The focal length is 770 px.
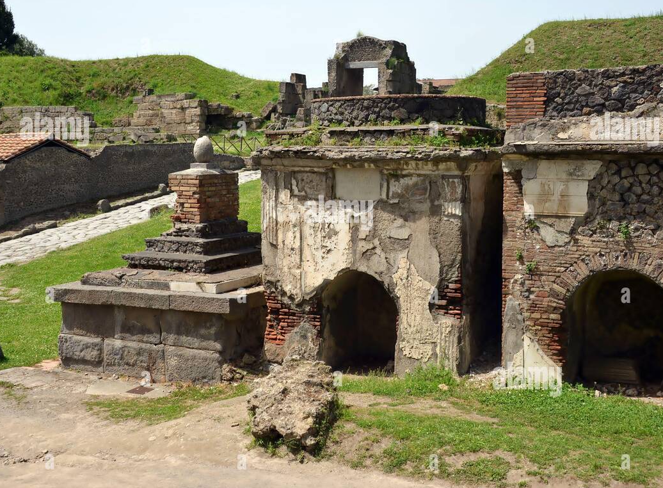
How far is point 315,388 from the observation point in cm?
920

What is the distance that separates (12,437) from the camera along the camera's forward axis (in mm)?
10129

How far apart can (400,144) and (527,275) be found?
2.52 m

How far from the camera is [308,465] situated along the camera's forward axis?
328 inches

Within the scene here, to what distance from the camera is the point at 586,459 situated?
25.3 ft

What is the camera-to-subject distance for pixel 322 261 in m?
11.6

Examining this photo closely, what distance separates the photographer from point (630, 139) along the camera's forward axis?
9667mm

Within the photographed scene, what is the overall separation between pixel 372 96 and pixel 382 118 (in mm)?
411

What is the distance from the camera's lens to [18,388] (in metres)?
12.1

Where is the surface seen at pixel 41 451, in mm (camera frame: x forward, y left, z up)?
(9546, 3561, -2548)

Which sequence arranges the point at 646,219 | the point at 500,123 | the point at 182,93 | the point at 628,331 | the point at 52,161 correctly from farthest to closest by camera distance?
1. the point at 182,93
2. the point at 52,161
3. the point at 500,123
4. the point at 628,331
5. the point at 646,219

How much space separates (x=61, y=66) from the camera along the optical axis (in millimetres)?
44184

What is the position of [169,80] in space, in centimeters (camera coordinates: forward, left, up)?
(4175, 869, 880)

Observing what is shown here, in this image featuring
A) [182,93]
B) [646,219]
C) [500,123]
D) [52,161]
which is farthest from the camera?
[182,93]

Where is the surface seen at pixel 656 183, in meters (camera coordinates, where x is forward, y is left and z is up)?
(9.48, -3.99, 0.74)

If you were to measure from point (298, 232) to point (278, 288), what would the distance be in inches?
37.8

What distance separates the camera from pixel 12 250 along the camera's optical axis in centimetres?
2221

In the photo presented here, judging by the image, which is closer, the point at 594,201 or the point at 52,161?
the point at 594,201

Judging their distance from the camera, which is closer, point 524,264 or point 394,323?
point 524,264

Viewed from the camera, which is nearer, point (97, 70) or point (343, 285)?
point (343, 285)

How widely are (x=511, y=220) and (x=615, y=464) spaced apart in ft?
12.2

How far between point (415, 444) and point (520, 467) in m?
1.14

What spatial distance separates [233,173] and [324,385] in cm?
581
